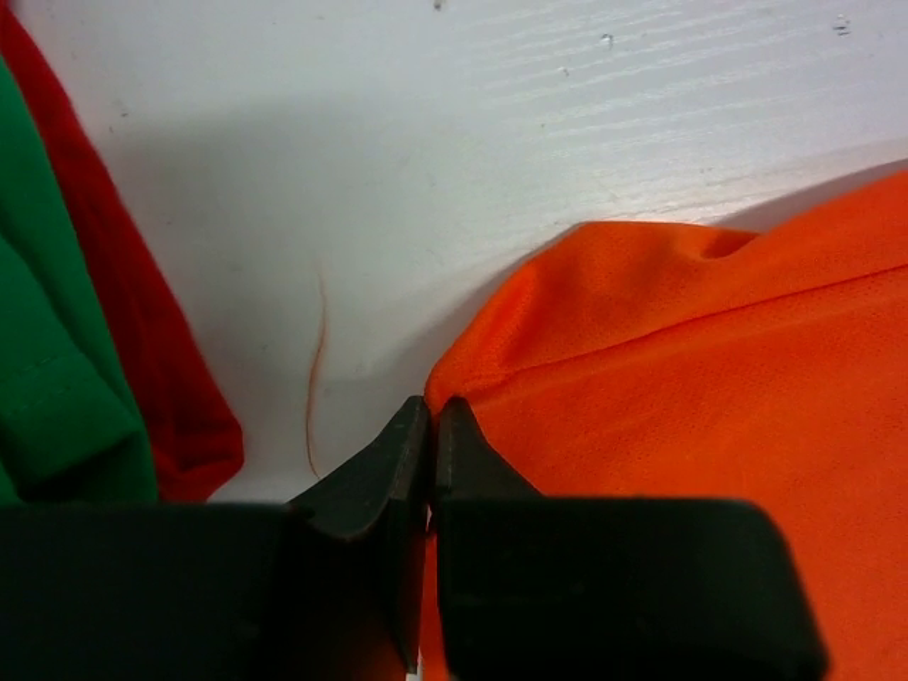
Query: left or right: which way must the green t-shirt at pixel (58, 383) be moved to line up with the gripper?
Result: Right
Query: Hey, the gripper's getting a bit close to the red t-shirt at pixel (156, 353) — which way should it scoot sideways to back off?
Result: Right
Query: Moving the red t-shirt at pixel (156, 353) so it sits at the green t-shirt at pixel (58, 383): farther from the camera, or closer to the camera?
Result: Closer
